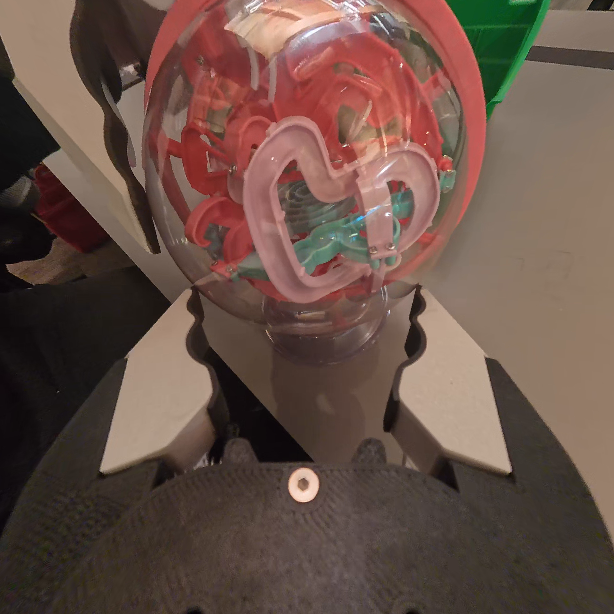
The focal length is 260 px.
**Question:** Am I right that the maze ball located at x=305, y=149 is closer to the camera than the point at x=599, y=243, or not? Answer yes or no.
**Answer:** Yes

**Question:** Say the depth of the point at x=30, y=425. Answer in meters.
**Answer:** 0.183 meters

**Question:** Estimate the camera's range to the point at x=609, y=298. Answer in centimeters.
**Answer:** 18.8 centimeters

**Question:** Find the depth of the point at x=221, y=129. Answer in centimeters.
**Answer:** 8.9 centimeters

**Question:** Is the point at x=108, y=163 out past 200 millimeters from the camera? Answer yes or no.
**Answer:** No

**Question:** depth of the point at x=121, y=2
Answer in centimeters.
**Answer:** 11.3 centimeters

